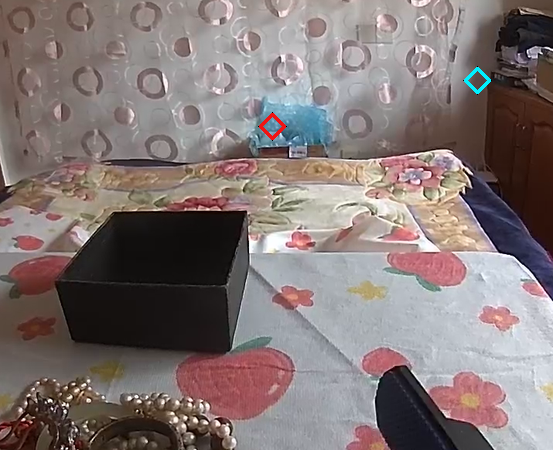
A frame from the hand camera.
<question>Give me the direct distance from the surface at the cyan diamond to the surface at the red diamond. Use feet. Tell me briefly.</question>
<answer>Straight line: 3.4 feet.</answer>
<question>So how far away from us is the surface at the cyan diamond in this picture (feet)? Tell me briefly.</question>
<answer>The depth is 6.9 feet.</answer>
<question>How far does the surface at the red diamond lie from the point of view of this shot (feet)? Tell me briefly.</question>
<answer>Roughly 7.1 feet from the viewpoint.</answer>
